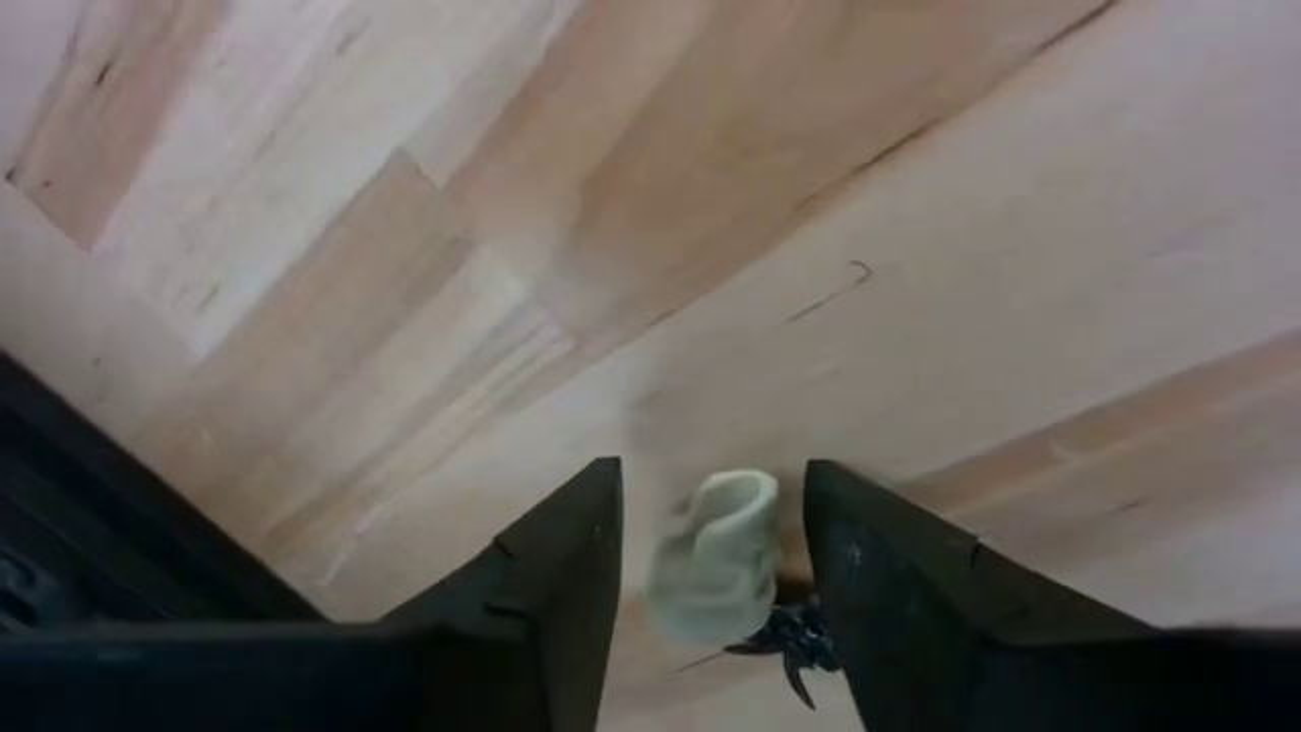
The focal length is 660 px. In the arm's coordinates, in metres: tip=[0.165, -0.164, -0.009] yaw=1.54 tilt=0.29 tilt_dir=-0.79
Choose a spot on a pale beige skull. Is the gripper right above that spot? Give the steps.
Pale beige skull: at (716, 554)
Going straight down, the gripper lands at: (718, 482)
Offset right in the image ≈ 0.001 m
Offset up in the image ≈ -0.010 m
Image right, in the arm's axes = (cos(yaw), sin(yaw)) = (cos(1.54), sin(1.54)) = (0.031, 1.000)
Image up, in the arm's axes = (-sin(yaw), cos(yaw)) = (-1.000, 0.031)
Move = offset right × image right + offset up × image up = 0.001 × (0.031, 1.000) + (-0.010) × (-1.000, 0.031) = (0.010, 0.001) m
New position = tip + move = (0.165, -0.164) + (0.010, 0.001) = (0.175, -0.163) m
Length of the move = √(0.010² + 0.001²) = 0.010 m
Lined up (within 0.02 m)? 0.010 < 0.02, so yes
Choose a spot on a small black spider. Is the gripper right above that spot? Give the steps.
Small black spider: at (797, 635)
Going straight down, the gripper lands at: (718, 482)
Offset right in the image ≈ 0.016 m
Offset up in the image ≈ -0.032 m
Image right, in the arm's axes = (cos(yaw), sin(yaw)) = (cos(1.54), sin(1.54)) = (0.031, 1.000)
Image up, in the arm's axes = (-sin(yaw), cos(yaw)) = (-1.000, 0.031)
Move = offset right × image right + offset up × image up = 0.016 × (0.031, 1.000) + (-0.032) × (-1.000, 0.031) = (0.032, 0.015) m
New position = tip + move = (0.165, -0.164) + (0.032, 0.015) = (0.197, -0.149) m
Length of the move = √(0.032² + 0.015²) = 0.035 m
Lined up (within 0.02 m)? 0.035 ≥ 0.02, so no
